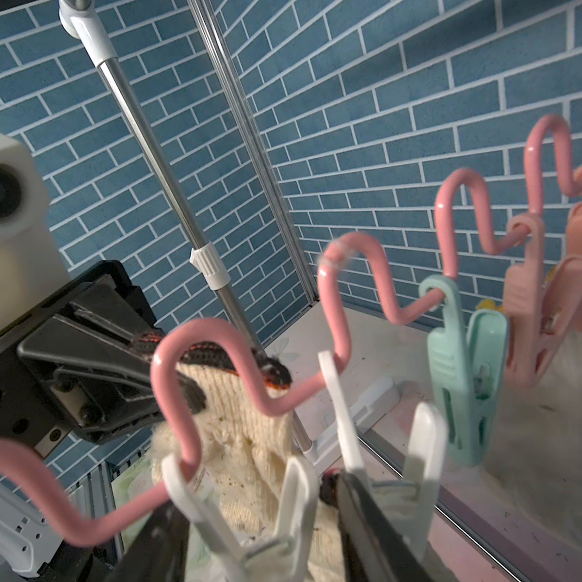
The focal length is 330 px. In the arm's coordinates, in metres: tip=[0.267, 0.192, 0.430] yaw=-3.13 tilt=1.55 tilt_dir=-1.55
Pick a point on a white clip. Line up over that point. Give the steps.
White clip: at (274, 560)
Where the gripper would land: (271, 511)
Offset right in the image ≈ 0.000 m
Offset up in the image ≈ -0.012 m
Image right, in the arm's axes = (cos(yaw), sin(yaw)) = (cos(-3.13), sin(-3.13)) = (-1.000, -0.012)
Image up, in the arm's axes = (-sin(yaw), cos(yaw)) = (0.012, -1.000)
Move = offset right × image right + offset up × image up = 0.000 × (-1.000, -0.012) + (-0.012) × (0.012, -1.000) = (0.000, 0.012) m
Target = tip + move = (0.267, 0.192) + (0.000, 0.012) = (0.267, 0.204) m
Distance to move = √(0.000² + 0.012²) = 0.012 m
Lined up before the move (within 0.02 m)? 0.012 < 0.02, so yes
